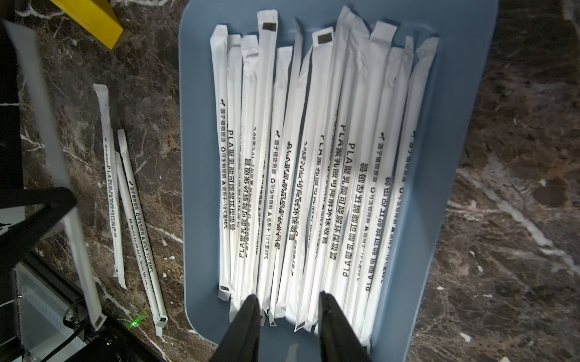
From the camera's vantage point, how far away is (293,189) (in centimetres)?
17.8

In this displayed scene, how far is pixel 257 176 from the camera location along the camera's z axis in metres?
0.178

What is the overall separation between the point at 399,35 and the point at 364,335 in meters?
0.222

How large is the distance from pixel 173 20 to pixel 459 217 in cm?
29.6

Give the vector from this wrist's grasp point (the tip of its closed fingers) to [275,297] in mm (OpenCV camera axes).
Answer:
(-12, 52, 104)

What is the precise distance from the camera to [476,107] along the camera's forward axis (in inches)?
5.24

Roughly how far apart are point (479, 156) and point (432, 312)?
0.117m

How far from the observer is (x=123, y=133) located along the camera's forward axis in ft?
0.803

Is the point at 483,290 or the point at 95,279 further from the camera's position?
the point at 95,279

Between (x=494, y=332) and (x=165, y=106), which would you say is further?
(x=165, y=106)

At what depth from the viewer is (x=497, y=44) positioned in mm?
125

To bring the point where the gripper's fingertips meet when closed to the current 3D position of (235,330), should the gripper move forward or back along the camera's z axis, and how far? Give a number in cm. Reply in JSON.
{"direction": "back", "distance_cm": 2.6}

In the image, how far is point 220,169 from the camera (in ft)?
0.611

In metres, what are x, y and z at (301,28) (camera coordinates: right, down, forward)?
(0.010, -0.106, 0.148)

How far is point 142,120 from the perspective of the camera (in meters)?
0.233

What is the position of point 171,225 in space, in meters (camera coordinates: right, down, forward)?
(-0.140, 0.045, 0.246)

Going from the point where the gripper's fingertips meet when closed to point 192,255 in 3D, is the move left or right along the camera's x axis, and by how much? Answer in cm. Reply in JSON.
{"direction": "left", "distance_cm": 8.8}

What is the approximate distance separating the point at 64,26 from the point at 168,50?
16.6 cm

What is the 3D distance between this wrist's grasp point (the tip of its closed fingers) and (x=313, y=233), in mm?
82

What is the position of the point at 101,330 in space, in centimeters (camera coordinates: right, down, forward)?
(-29.1, 21.2, 31.8)

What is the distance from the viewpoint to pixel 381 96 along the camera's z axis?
14.3cm

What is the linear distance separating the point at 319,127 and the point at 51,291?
0.542 meters

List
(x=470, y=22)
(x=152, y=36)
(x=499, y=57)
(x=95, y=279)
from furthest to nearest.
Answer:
(x=95, y=279), (x=152, y=36), (x=499, y=57), (x=470, y=22)

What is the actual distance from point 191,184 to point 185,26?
110 millimetres

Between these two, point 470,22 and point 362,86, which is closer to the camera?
point 470,22

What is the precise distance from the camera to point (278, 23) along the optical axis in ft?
0.490

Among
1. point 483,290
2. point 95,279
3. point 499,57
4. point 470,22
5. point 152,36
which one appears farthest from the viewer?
point 95,279
